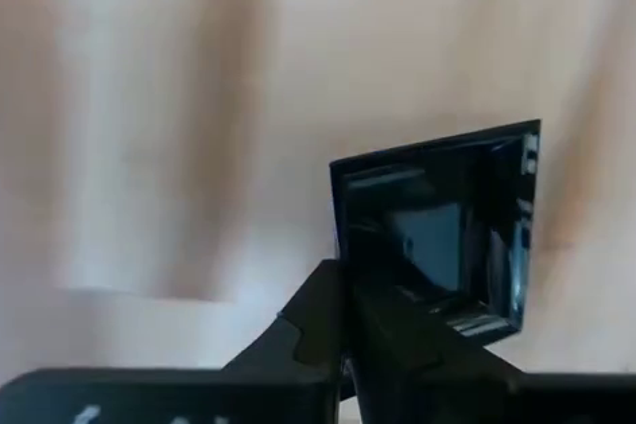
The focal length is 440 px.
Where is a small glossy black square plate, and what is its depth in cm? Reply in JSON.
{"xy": [441, 233], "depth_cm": 11.4}
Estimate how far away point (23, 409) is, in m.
0.04
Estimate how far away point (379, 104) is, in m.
0.12
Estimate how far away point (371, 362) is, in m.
0.08
